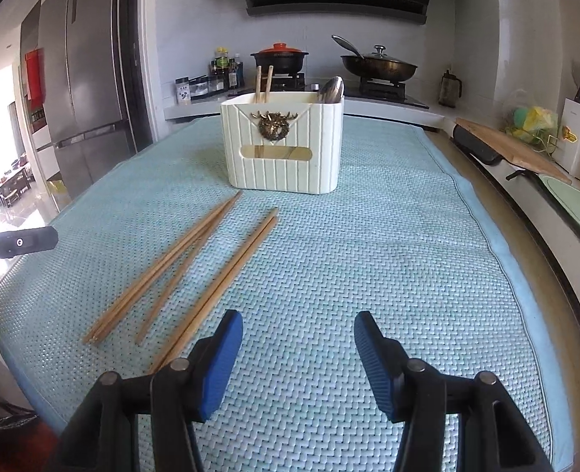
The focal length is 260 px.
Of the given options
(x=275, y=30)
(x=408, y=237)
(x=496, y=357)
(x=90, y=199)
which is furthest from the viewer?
(x=275, y=30)

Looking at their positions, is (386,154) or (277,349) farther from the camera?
(386,154)

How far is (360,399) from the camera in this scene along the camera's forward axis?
138 mm

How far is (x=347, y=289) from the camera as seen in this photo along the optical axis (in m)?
0.21

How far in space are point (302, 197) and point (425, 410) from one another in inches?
11.69

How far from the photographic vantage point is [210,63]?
3.495ft

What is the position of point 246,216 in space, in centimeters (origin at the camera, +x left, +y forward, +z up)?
(5.3, 30.7, 2.4)

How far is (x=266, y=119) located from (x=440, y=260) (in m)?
0.26

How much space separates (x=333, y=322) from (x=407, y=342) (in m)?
0.06

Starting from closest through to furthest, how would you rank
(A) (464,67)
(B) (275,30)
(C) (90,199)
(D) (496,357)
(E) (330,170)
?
(D) (496,357) → (E) (330,170) → (C) (90,199) → (A) (464,67) → (B) (275,30)

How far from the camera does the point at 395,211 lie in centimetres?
31.4

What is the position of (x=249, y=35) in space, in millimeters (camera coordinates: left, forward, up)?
(225, 1058, 1092)

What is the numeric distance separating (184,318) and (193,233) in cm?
11.6

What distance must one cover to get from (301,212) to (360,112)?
593mm

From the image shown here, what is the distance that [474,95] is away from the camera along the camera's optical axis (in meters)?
0.75

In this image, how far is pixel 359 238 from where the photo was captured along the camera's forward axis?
0.889ft

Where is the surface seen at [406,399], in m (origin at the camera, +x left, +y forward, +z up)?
(-0.035, 0.060, -0.049)

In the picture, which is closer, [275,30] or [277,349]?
[277,349]

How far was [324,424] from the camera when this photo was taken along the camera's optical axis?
125 millimetres

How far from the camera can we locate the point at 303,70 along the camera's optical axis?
1.15 meters

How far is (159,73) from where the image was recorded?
2.442 ft

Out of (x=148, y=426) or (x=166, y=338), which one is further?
(x=166, y=338)

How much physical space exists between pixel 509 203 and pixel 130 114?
48.30 inches
